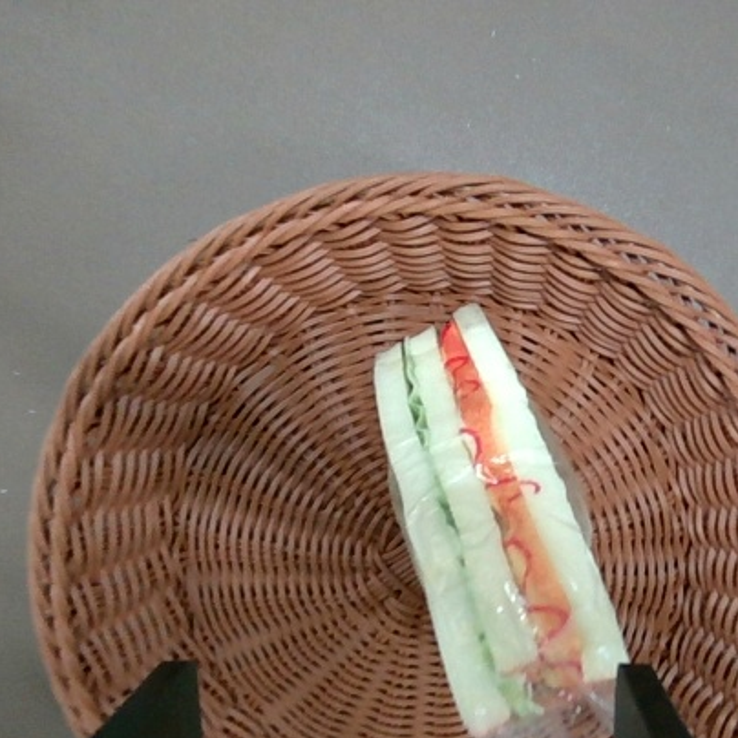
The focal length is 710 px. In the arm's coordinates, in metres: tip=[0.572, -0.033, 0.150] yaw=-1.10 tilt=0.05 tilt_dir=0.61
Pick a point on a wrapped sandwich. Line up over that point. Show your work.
Wrapped sandwich: at (492, 548)
Where the gripper would land: (422, 619)
Offset right in the image ≈ 0.020 m
Offset up in the image ≈ 0.018 m
Image right, in the arm's axes = (cos(yaw), sin(yaw)) = (cos(-1.10), sin(-1.10)) = (0.454, -0.891)
Image up, in the arm's axes = (-sin(yaw), cos(yaw)) = (0.891, 0.454)
Move = offset right × image right + offset up × image up = 0.020 × (0.454, -0.891) + 0.018 × (0.891, 0.454) = (0.025, -0.010) m
Target = tip + move = (0.572, -0.033) + (0.025, -0.010) = (0.597, -0.043) m
Length of the move = √(0.025² + (-0.010)²) = 0.027 m
Lined up before moving (within 0.02 m)? 0.027 ≥ 0.02, so no
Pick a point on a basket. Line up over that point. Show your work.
Basket: at (205, 439)
Where the gripper would land: (422, 619)
Offset right in the image ≈ -0.096 m
Offset up in the image ≈ 0.041 m
Image right, in the arm's axes = (cos(yaw), sin(yaw)) = (cos(-1.10), sin(-1.10)) = (0.454, -0.891)
Image up, in the arm's axes = (-sin(yaw), cos(yaw)) = (0.891, 0.454)
Move = offset right × image right + offset up × image up = -0.096 × (0.454, -0.891) + 0.041 × (0.891, 0.454) = (-0.007, 0.104) m
Target = tip + move = (0.572, -0.033) + (-0.007, 0.104) = (0.565, 0.071) m
Length of the move = √((-0.007)² + 0.104²) = 0.104 m
Lined up before moving (within 0.02 m)? 0.104 ≥ 0.02, so no
